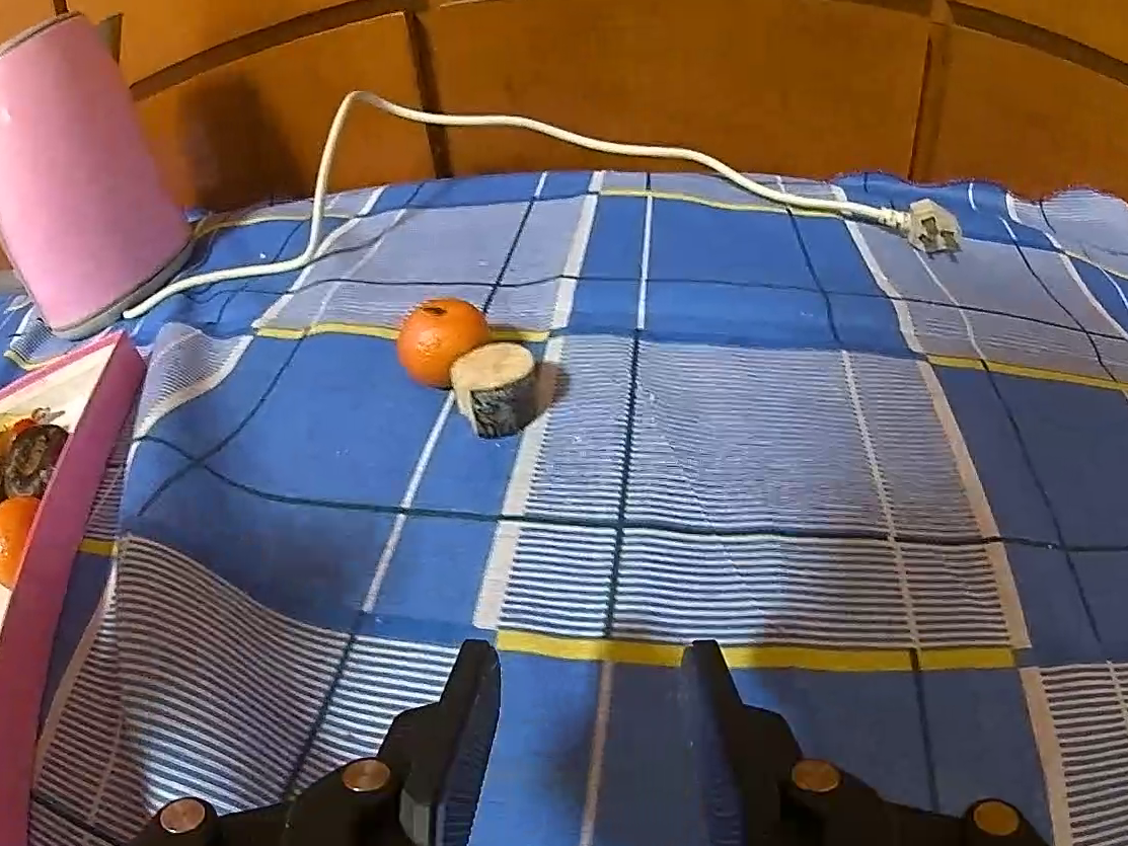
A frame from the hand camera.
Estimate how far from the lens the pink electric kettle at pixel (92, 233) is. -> The distance between the lens and the pink electric kettle at pixel (92, 233) is 29.5 centimeters.
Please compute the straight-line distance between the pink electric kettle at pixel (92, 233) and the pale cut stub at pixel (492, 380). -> The segment joining the pink electric kettle at pixel (92, 233) and the pale cut stub at pixel (492, 380) has a length of 33.8 centimeters.
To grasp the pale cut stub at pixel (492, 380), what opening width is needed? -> To grasp the pale cut stub at pixel (492, 380), the gripper must open about 3.0 centimeters.
